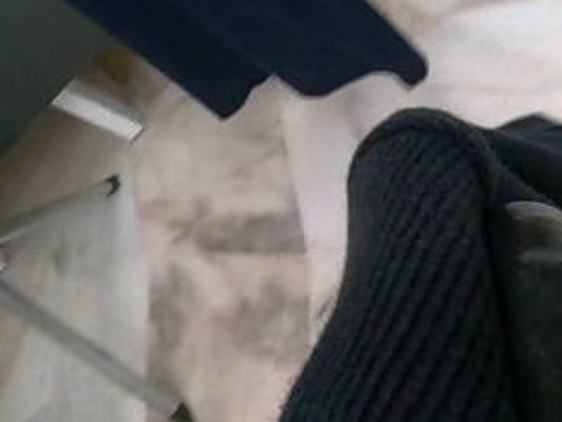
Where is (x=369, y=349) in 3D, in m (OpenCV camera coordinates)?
(0.007, 0.011, 0.059)

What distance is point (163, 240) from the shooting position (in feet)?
3.87

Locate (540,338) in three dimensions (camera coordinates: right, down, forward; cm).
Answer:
(2.2, 1.1, 5.9)

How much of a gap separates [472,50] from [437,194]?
90.2cm

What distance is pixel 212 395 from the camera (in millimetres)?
1037

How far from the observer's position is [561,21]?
0.85 meters

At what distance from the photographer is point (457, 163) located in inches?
3.01

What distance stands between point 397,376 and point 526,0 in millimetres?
924

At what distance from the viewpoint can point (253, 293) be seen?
1038 mm

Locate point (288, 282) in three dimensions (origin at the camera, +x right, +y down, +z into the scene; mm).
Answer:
(12, 97, 1004)

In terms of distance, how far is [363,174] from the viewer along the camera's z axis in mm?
80

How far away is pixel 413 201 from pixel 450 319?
1.4 cm

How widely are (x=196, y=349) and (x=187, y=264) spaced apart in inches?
5.16

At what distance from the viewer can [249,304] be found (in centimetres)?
103.8

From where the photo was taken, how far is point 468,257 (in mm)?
65

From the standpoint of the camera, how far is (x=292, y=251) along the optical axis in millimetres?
1016
